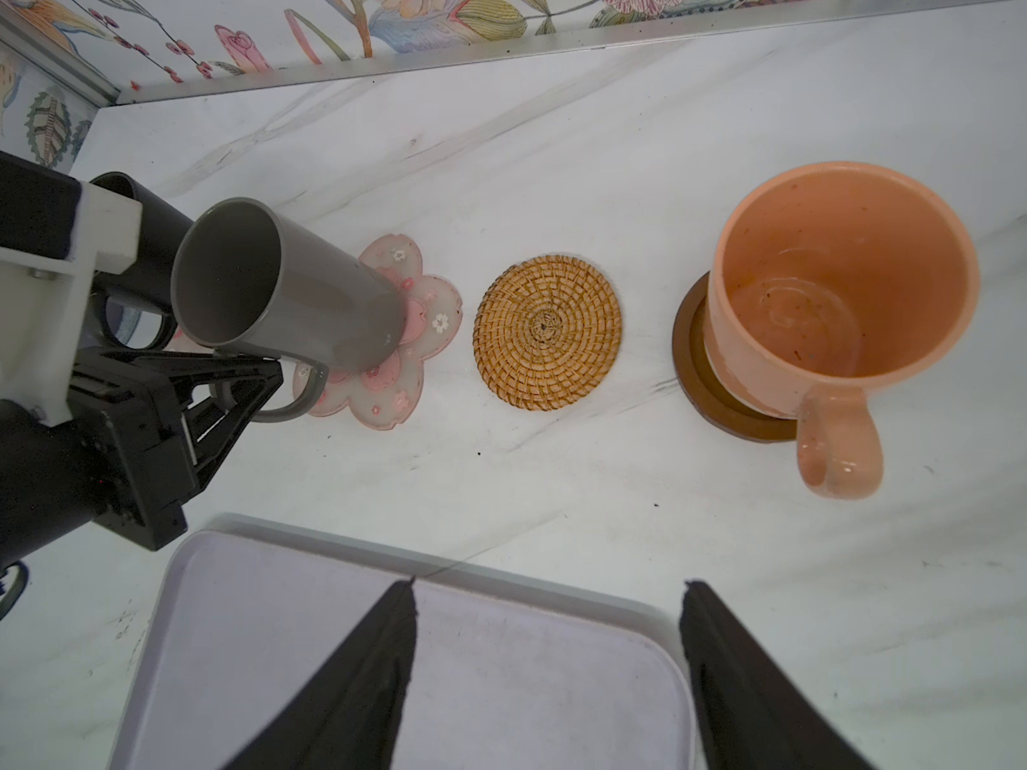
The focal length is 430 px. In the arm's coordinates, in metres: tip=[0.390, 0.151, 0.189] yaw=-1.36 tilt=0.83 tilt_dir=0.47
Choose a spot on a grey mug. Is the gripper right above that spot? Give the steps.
Grey mug: pixel (279, 280)
Spot straight below the gripper: (626, 560)
Offset right in the picture ≈ -0.161 m
Offset up in the picture ≈ 0.128 m
Picture right, in the arm's axes = (cos(yaw), sin(yaw)) = (cos(-1.36), sin(-1.36)) = (0.209, -0.978)
Picture up, in the arm's axes = (-sin(yaw), cos(yaw)) = (0.978, 0.209)
Move = offset right × picture right + offset up × picture up = -0.161 × (0.209, -0.978) + 0.128 × (0.978, 0.209) = (0.092, 0.184) m
Goal = tip + move = (0.390, 0.151) + (0.092, 0.184) = (0.482, 0.335) m
Length of the move = √(0.092² + 0.184²) = 0.206 m
Lined up (within 0.02 m)? 0.206 ≥ 0.02, so no
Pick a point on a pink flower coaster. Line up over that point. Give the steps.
Pink flower coaster: pixel (429, 314)
Spot straight below the gripper: (626, 560)
Offset right in the picture ≈ -0.143 m
Offset up in the picture ≈ 0.162 m
Picture right, in the arm's axes = (cos(yaw), sin(yaw)) = (cos(-1.36), sin(-1.36)) = (0.209, -0.978)
Picture up, in the arm's axes = (-sin(yaw), cos(yaw)) = (0.978, 0.209)
Move = offset right × picture right + offset up × picture up = -0.143 × (0.209, -0.978) + 0.162 × (0.978, 0.209) = (0.129, 0.174) m
Goal = tip + move = (0.390, 0.151) + (0.129, 0.174) = (0.519, 0.325) m
Length of the move = √(0.129² + 0.174²) = 0.217 m
Lined up before the move (within 0.02 m)? 0.217 ≥ 0.02, so no
